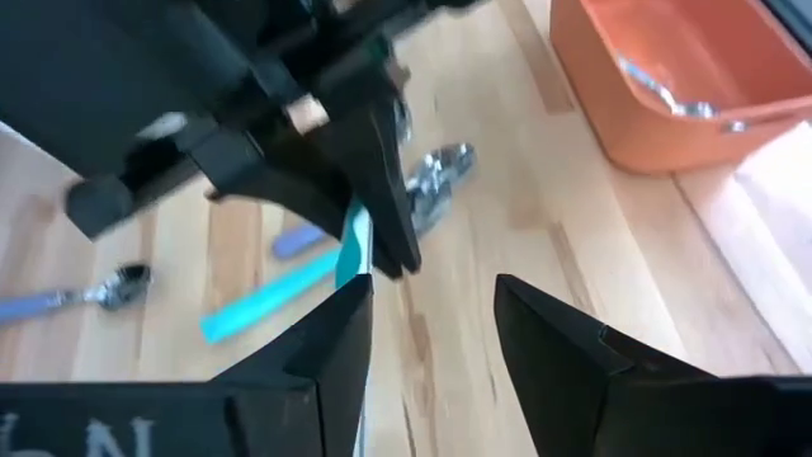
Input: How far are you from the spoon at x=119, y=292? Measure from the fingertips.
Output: 28.2 cm
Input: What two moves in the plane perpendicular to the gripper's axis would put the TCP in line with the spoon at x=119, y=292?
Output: 21.3 cm left, 9.2 cm down
